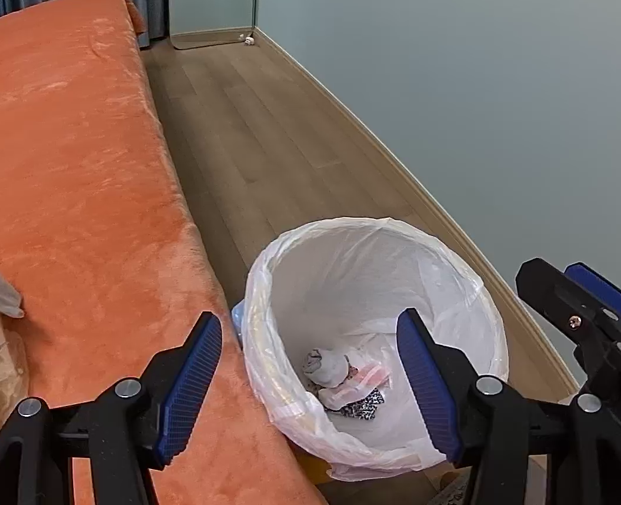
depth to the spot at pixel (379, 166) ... 1.254 m
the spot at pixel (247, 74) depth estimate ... 1.526 m
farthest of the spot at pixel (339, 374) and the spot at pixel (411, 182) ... the spot at pixel (411, 182)
